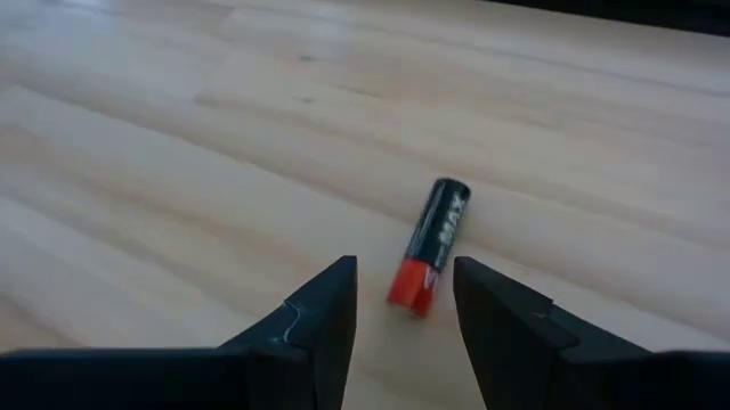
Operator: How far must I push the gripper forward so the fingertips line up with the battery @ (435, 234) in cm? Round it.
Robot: 2
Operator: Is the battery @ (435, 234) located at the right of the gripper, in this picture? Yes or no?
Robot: yes
